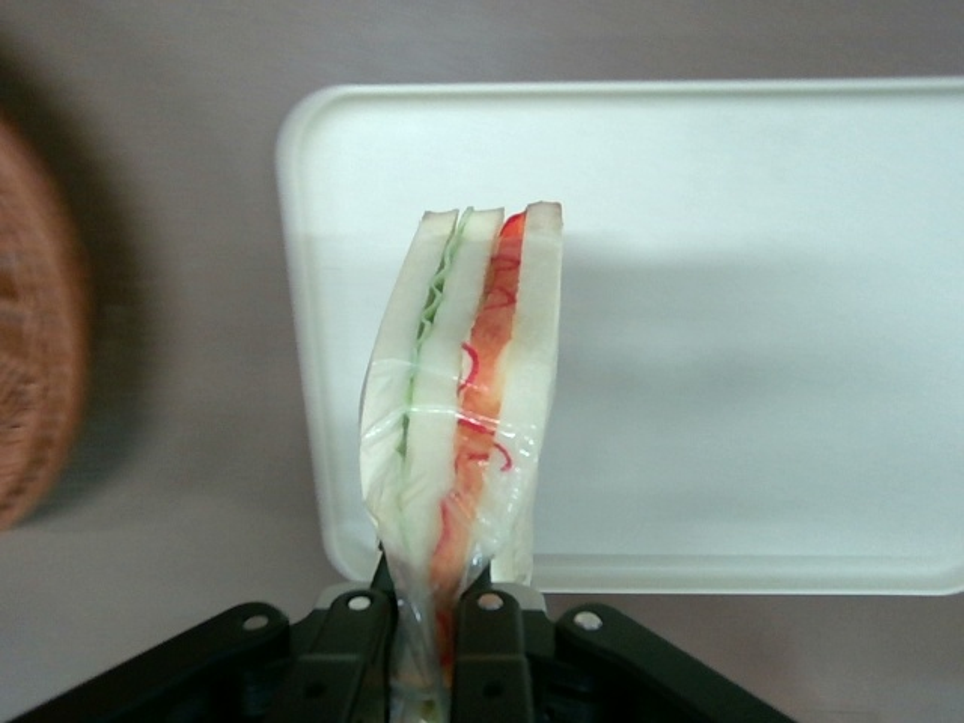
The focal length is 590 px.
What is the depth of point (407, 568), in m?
0.129
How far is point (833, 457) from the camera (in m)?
0.316
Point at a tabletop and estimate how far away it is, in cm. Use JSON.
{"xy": [166, 195], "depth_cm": 28.0}
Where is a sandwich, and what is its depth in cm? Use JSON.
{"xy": [461, 436], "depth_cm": 12.7}
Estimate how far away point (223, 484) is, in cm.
33.4
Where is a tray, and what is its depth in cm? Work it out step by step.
Position in the image: (725, 332)
Opposite edges: (619, 83), (619, 591)
Span in pixels = 591 - 83 = 508 px
Physical span ≈ 27.5 cm
Distance from the camera = focal length * physical span / span in pixels = 590 * 27.5 / 508 = 31.9 cm
